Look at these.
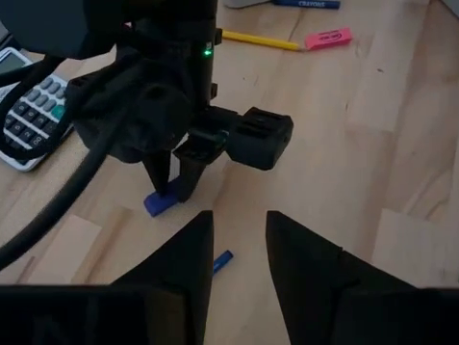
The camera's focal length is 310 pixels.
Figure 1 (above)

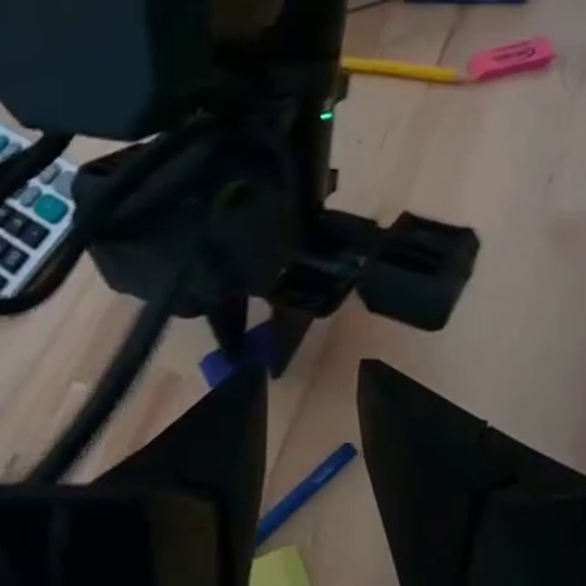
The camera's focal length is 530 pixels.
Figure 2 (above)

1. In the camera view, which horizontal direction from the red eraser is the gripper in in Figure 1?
left
